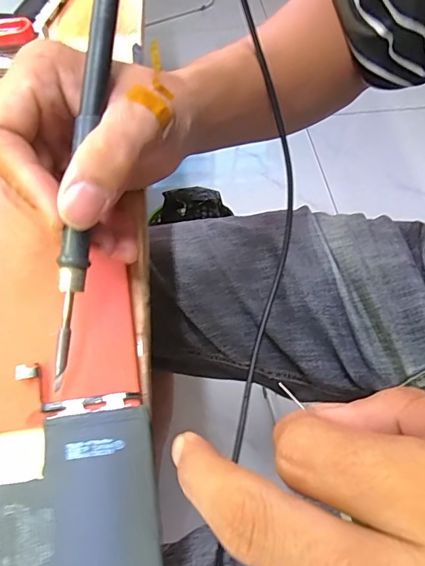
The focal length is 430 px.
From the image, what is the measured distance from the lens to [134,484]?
16.4 cm

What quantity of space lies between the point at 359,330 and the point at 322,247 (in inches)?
3.46

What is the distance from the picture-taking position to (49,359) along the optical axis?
184 millimetres

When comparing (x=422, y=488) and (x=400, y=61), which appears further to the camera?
(x=400, y=61)

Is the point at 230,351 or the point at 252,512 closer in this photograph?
the point at 252,512

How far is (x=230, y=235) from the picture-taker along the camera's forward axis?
461 millimetres

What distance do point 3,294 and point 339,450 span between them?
0.550ft

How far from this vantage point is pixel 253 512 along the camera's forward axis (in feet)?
0.34

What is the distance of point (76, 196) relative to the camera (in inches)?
6.18

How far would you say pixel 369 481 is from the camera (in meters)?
0.10

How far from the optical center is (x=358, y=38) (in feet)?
1.06

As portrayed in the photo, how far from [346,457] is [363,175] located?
4.063 ft

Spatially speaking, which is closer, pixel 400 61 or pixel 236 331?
pixel 400 61

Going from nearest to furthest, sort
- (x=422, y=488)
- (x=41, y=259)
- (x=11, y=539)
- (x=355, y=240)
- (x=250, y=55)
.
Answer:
(x=422, y=488)
(x=11, y=539)
(x=41, y=259)
(x=250, y=55)
(x=355, y=240)

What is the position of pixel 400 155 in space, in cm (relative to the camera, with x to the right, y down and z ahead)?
(49.4, -34.5, 123.2)

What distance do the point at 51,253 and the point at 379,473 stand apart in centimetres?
17.6

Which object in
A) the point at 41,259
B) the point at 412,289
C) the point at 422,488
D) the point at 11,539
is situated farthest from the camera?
the point at 412,289

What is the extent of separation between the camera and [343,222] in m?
0.45

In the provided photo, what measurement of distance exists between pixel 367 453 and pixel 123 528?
9.8 cm

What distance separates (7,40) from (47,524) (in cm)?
32.8

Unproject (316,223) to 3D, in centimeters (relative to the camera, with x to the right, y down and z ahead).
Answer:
(10.1, -6.0, 45.1)

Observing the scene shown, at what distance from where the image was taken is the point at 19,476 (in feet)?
0.52

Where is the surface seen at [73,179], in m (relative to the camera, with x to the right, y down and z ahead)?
(-0.054, -0.039, 0.158)
